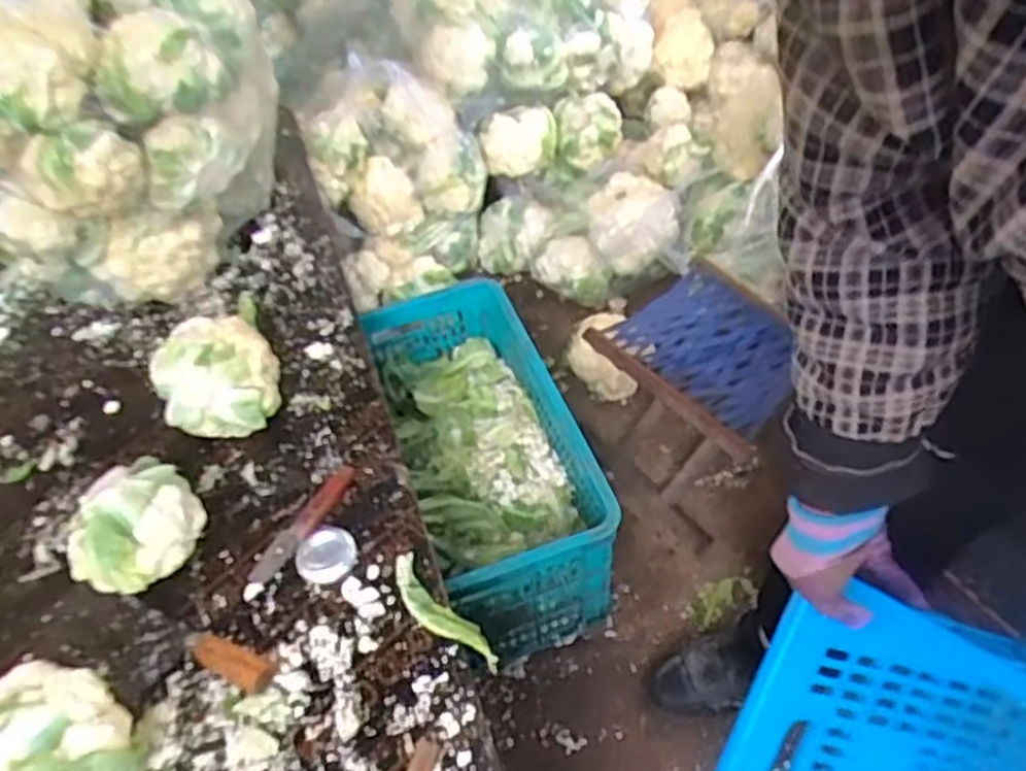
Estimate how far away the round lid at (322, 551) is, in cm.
86.7
